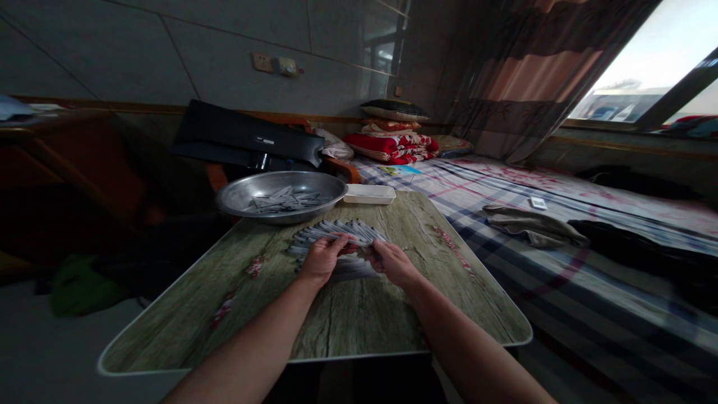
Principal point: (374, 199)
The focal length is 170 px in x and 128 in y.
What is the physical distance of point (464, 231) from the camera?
2.181ft

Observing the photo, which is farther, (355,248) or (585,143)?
(585,143)

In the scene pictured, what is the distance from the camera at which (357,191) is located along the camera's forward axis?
752 millimetres

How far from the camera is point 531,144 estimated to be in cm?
166.4

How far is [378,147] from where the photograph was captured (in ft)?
3.857

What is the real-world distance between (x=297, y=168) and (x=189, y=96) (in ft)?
2.030

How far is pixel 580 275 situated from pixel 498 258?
192 mm

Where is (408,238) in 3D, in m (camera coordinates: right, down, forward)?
(0.103, 0.154, 0.522)

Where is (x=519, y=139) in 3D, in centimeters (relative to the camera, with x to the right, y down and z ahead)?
(144.8, -79.4, 172.5)

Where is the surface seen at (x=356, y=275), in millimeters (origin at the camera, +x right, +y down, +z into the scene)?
(-38, 223, 380)

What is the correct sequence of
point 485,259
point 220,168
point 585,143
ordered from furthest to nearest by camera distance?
1. point 585,143
2. point 220,168
3. point 485,259

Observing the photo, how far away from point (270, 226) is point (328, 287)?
0.953 ft

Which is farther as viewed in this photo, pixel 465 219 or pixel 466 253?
pixel 465 219

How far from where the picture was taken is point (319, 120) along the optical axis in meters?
1.276

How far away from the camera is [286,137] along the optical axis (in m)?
1.006

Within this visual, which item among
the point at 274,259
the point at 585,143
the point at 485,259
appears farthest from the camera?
the point at 585,143

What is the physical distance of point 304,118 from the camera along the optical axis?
1198mm

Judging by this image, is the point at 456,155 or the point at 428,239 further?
the point at 456,155

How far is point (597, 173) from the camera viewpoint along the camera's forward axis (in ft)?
4.902

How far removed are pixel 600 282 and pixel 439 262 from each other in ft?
1.495

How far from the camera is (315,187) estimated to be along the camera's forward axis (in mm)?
687

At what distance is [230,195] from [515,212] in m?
1.024

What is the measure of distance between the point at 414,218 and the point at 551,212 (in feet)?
2.397
